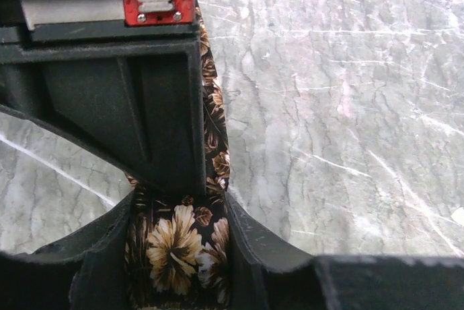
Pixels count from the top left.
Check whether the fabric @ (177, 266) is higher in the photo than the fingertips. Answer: No.
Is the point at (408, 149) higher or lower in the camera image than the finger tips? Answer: Higher.
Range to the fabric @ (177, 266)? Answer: About 10.5 cm.
